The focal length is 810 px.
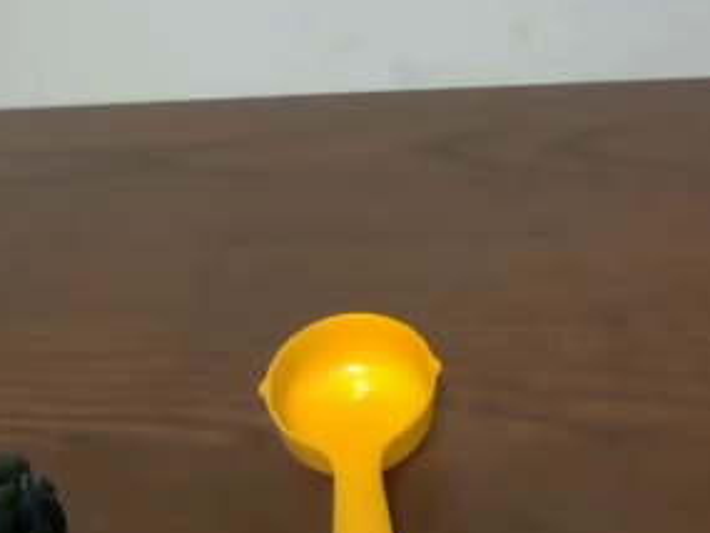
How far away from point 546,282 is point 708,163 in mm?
152

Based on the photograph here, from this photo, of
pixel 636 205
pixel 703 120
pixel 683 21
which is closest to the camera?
pixel 636 205

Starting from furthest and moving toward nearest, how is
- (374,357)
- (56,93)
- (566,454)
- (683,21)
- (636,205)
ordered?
(56,93) > (683,21) > (636,205) > (374,357) > (566,454)

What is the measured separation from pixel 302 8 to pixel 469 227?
243 mm

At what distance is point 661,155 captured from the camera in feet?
1.54

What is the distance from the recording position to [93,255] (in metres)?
0.45

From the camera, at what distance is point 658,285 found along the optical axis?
370 mm

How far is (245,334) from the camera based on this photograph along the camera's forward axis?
0.38 meters

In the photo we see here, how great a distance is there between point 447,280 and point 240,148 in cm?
20.8

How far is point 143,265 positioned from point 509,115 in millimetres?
256

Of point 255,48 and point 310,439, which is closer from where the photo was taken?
point 310,439

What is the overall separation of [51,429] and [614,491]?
224 millimetres

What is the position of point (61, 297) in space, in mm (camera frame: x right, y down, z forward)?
(-146, 15, 423)

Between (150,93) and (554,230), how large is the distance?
0.36 meters

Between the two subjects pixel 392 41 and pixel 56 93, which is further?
pixel 56 93

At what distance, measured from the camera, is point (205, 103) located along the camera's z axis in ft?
2.01

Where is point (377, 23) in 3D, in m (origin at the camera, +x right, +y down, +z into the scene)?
(0.017, -0.176, 0.578)

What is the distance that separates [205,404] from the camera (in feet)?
1.13

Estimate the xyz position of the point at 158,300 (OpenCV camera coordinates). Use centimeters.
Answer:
(-9.6, 1.6, 41.3)

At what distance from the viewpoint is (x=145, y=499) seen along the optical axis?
309 mm

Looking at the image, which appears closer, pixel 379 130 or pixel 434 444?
pixel 434 444

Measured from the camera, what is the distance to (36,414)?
1.167 feet

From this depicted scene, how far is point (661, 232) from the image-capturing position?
404 mm
